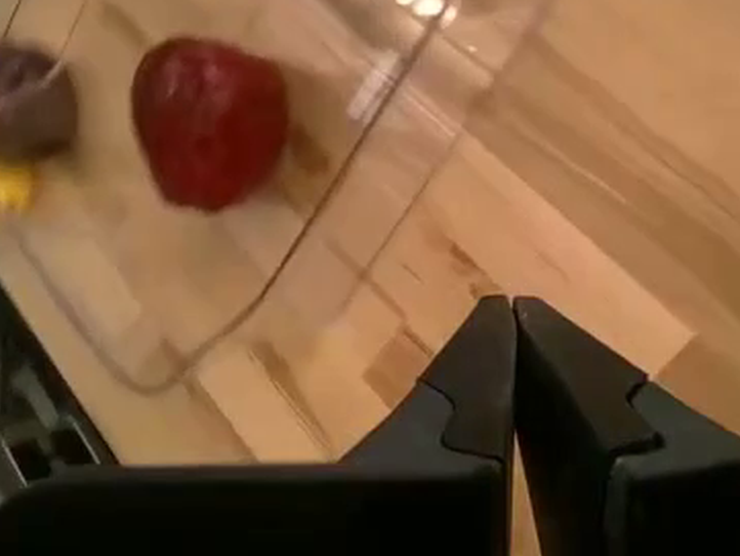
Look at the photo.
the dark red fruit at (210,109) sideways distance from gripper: 12.4 centimeters to the left.
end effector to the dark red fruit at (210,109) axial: 20.4 centimeters.
